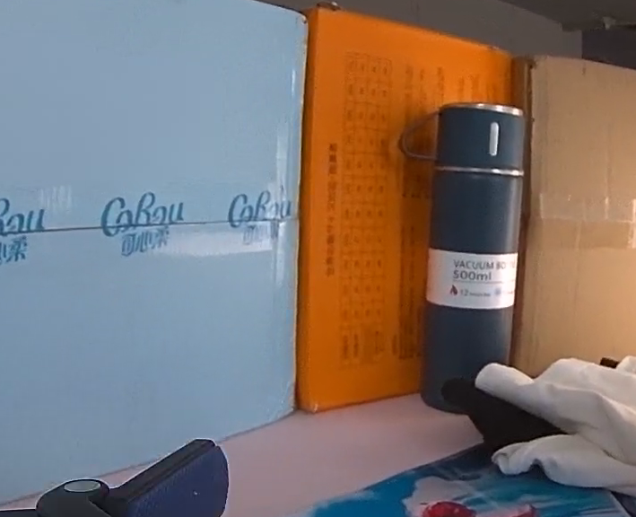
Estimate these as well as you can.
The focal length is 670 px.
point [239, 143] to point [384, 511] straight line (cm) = 22.8
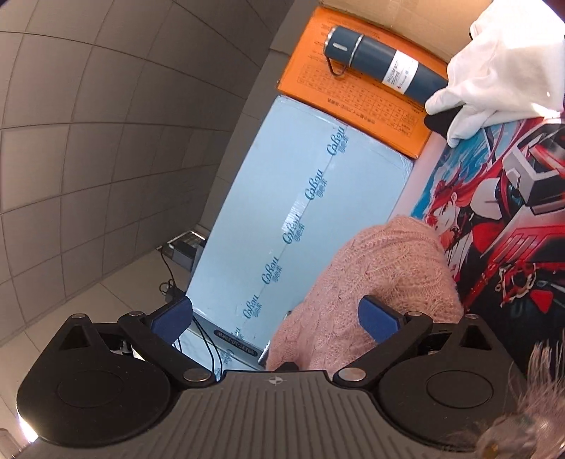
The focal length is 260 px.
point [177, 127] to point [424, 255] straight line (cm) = 308.0
